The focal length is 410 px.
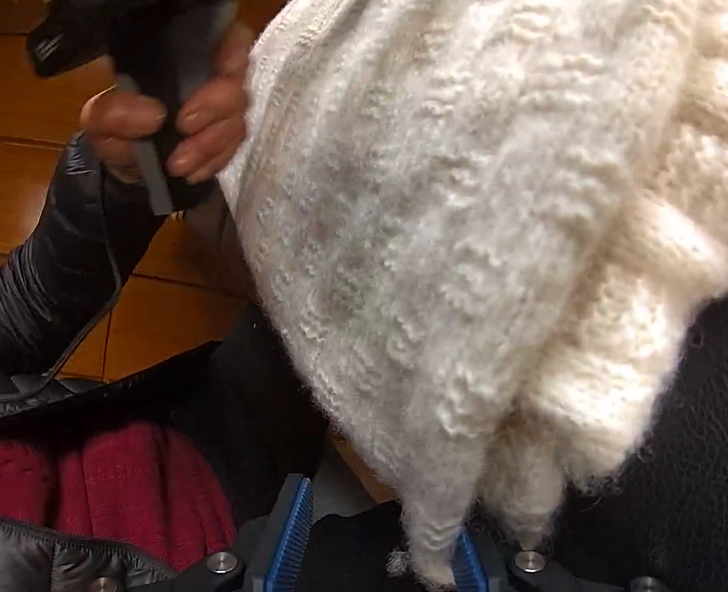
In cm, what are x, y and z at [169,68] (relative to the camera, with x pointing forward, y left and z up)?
(12.5, 7.2, 8.9)

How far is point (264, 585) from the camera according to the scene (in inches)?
2.50

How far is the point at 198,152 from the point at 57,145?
51.46 inches

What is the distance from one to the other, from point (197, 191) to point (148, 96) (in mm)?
54

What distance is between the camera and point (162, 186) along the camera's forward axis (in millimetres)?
172

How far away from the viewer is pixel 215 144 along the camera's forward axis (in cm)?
15.5

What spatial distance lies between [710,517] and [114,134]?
0.760 feet

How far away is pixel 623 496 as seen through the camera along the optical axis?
0.256ft

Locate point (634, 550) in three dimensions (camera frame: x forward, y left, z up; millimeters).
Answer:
(71, -69, -60)

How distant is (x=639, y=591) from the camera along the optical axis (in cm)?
5.2

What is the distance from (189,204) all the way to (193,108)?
0.05 meters

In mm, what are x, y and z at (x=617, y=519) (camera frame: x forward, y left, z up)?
(78, -65, -53)

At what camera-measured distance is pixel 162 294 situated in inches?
45.42

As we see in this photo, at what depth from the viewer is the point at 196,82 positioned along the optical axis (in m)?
0.13

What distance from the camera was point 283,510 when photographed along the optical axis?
0.09 m

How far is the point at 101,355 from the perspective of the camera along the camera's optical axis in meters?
1.02

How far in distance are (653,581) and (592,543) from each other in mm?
29
